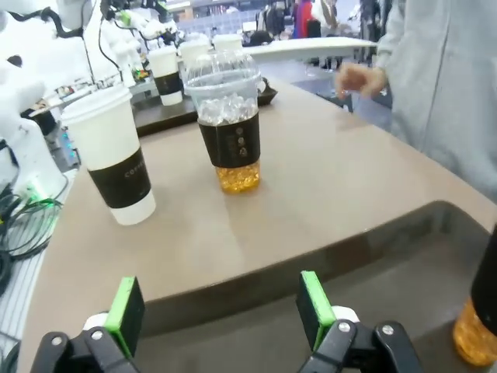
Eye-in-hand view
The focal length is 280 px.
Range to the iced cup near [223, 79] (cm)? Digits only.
28.5
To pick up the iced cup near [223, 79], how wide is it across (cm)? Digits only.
7.0
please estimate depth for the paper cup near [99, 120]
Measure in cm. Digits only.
25.7
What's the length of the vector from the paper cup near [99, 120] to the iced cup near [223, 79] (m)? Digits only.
0.139
